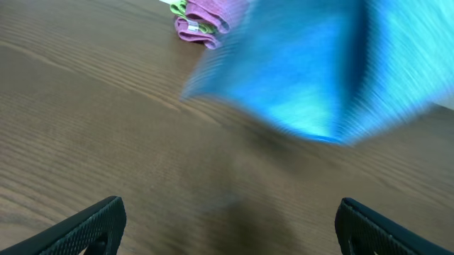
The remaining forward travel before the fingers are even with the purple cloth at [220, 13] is 38.9 cm.
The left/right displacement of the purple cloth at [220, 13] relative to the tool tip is 1.6 cm left.
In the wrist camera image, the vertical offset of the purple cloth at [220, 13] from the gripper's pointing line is 7.6 cm up.
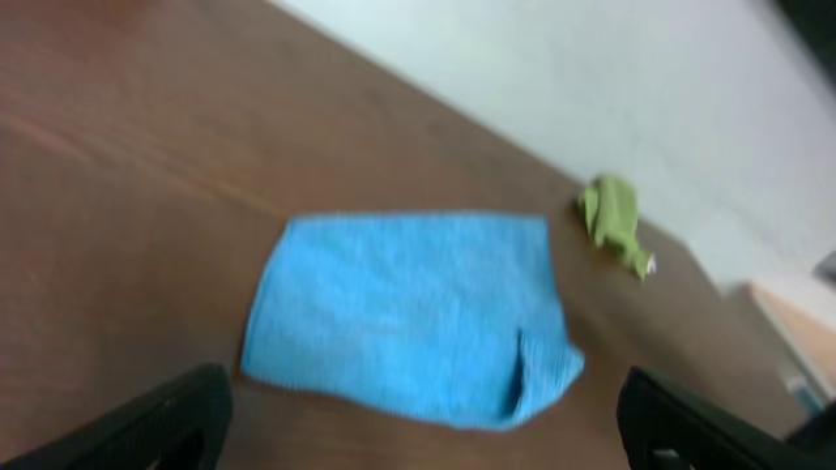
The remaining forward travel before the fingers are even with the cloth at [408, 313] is 19.4 cm.
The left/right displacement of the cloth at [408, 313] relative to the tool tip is 1.0 cm left.
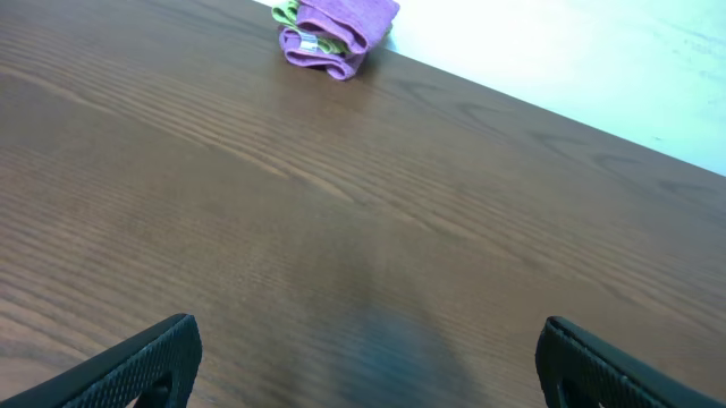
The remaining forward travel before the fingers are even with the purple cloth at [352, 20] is 39.0 cm.
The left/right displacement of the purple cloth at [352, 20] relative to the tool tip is 1.6 cm left.
